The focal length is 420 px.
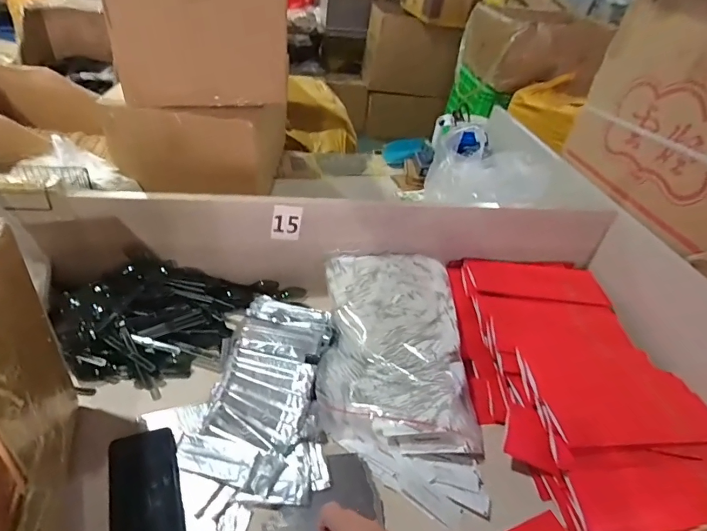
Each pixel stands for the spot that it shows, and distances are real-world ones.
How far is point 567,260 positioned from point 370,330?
1.580ft

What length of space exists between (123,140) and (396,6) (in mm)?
2257

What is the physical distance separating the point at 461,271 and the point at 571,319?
20.8 centimetres

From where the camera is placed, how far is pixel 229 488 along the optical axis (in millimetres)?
533

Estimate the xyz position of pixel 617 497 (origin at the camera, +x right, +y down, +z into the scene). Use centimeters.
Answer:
(34.2, 30.1, 57.9)

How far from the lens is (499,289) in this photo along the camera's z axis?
0.89 metres

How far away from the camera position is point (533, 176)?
85.5 cm

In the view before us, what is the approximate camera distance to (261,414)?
0.57 m

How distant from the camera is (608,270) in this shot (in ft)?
2.99

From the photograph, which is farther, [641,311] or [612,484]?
[641,311]

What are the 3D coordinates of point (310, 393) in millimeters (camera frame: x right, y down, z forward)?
(-61, 176, 583)

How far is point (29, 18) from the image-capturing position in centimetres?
123.0

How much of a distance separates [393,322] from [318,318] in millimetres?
121

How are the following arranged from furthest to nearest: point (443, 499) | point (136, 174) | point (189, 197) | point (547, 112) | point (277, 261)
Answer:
1. point (547, 112)
2. point (136, 174)
3. point (277, 261)
4. point (189, 197)
5. point (443, 499)

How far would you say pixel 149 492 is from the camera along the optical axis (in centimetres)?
50.8

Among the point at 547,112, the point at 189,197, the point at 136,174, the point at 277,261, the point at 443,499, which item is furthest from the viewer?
the point at 547,112

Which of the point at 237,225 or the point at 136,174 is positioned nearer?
the point at 237,225

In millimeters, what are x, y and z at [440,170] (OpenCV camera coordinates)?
(190, -211, 937)

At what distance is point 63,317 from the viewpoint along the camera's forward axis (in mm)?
635

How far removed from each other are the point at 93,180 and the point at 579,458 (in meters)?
0.94

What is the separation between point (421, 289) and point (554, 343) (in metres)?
0.28

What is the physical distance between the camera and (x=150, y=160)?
828 mm

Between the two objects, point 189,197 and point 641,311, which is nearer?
point 189,197
